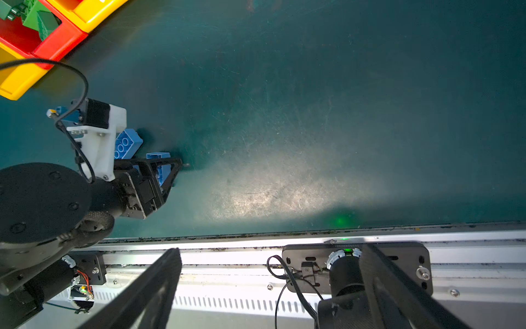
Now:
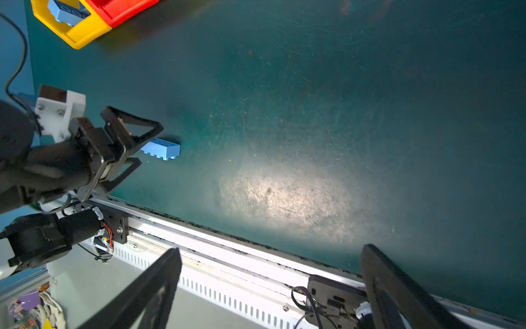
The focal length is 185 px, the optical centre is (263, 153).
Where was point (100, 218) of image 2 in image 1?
[72, 265]
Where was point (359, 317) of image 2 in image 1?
[329, 268]
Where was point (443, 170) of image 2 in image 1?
[359, 116]
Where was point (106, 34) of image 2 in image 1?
[43, 79]
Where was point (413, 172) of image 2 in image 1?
[338, 125]
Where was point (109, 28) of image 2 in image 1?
[44, 71]
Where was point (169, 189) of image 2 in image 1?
hidden
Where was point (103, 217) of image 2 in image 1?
[75, 263]
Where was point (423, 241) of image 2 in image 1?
[361, 182]
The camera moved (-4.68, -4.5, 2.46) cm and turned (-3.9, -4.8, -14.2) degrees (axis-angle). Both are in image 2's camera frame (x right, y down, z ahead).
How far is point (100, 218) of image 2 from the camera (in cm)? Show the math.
Same point in image 1: (72, 265)
Lens distortion: small, but non-square pixels can throw off triangulation
Depth ≈ 42.2 cm
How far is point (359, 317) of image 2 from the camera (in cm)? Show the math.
Same point in image 1: (329, 268)
Lens distortion: small, but non-square pixels can throw off triangulation
Depth ≈ 23.3 cm
